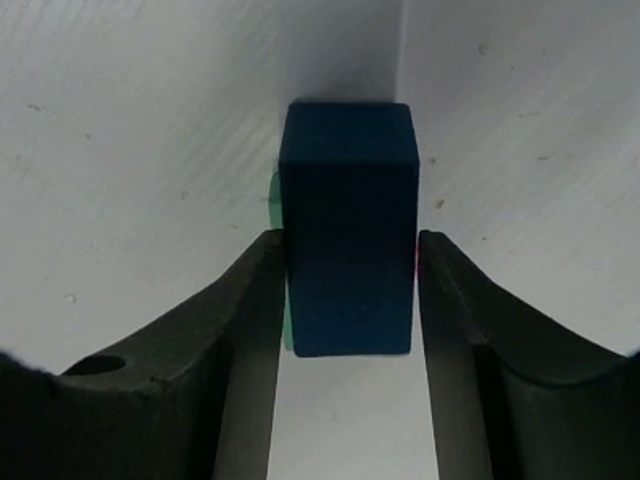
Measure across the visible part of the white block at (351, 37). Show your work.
True span ~ 3.0 cm
Endpoints: (284, 36), (403, 39)
Span in the image = sqrt((403 - 284)**2 + (39 - 36)**2) = 119 px
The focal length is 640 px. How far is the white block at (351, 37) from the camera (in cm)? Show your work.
Distance = focal length * true span / span in the image = 640 * 3.0 / 119 = 16.1 cm
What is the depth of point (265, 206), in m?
0.188
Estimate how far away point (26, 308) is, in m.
0.203
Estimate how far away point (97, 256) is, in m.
0.195
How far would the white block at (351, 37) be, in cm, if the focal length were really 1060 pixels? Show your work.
Distance = focal length * true span / span in the image = 1060 * 3.0 / 119 = 26.7 cm
